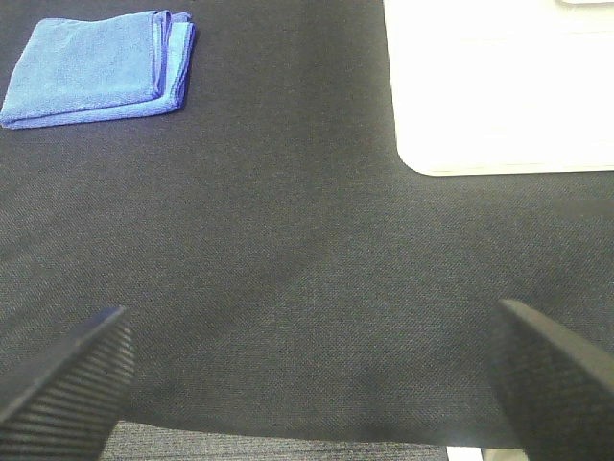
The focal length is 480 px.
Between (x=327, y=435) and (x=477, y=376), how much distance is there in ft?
0.340

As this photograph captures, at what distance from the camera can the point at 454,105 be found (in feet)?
1.427

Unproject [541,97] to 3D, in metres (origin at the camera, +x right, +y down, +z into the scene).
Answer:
(0.208, -0.103, 0.430)

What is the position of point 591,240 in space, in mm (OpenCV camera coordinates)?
(211, 20, 360)

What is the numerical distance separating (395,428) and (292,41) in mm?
395

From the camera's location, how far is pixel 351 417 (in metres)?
0.307

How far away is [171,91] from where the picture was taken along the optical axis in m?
0.480

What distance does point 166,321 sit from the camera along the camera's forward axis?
35.2 cm

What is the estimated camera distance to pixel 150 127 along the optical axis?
1.528 feet

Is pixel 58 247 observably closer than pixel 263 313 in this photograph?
No

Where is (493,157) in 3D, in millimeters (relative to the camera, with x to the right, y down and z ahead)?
(155, -47, 402)

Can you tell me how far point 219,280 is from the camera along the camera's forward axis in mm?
367

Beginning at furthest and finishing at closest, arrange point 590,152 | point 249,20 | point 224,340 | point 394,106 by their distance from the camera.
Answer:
point 249,20 > point 394,106 > point 590,152 > point 224,340

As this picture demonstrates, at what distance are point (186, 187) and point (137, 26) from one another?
22.7 centimetres

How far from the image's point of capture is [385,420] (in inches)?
12.01

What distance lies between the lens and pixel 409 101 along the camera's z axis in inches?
17.48

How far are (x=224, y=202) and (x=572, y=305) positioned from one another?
0.897 ft

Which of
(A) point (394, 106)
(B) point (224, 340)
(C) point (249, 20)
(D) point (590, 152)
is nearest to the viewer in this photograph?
(B) point (224, 340)

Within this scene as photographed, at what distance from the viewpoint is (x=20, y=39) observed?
0.563 m

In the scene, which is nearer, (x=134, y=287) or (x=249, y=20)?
(x=134, y=287)

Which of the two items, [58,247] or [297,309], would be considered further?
[58,247]

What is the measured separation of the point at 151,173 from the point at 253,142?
9.6cm

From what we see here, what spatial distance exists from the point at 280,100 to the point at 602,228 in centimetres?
29.7
